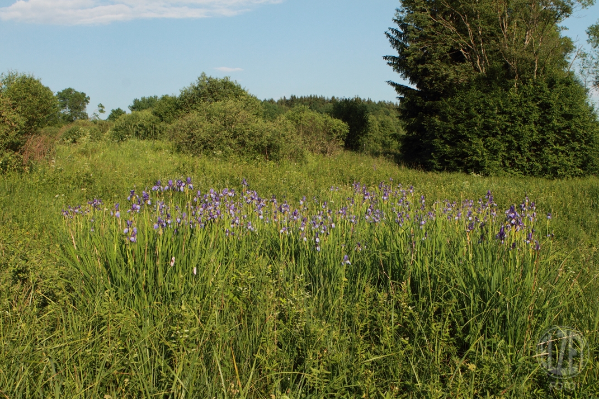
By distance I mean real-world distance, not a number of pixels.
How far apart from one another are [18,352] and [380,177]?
35.4ft

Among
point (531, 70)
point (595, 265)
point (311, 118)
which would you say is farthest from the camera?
point (311, 118)

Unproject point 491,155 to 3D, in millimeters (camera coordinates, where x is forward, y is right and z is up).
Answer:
(16400, 7521, 1739)

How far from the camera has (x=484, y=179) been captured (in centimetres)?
1304

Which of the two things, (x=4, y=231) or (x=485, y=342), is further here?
(x=4, y=231)

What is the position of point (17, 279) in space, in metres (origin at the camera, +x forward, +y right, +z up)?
(3.33, -2.24, -0.64)

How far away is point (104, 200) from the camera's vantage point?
7803mm

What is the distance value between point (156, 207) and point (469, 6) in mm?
20775

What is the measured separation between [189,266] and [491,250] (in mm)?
2043

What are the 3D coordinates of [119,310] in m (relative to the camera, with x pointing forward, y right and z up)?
(2.42, -1.04, -0.64)

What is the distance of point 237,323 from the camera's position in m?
2.48

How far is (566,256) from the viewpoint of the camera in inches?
127

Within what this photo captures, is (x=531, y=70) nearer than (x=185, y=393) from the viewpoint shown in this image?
No

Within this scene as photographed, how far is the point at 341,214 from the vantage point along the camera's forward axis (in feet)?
13.7

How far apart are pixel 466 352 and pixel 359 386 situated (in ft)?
1.89

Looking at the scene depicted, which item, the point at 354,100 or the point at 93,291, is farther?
the point at 354,100

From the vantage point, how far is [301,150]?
15418 mm

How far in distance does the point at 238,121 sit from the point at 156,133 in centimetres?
976

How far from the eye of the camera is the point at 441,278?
2.82 m

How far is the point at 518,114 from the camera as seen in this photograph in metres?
16.2

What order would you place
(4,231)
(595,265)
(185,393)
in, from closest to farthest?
1. (185,393)
2. (595,265)
3. (4,231)

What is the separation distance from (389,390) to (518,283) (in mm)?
1064

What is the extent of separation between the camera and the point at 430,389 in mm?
1897
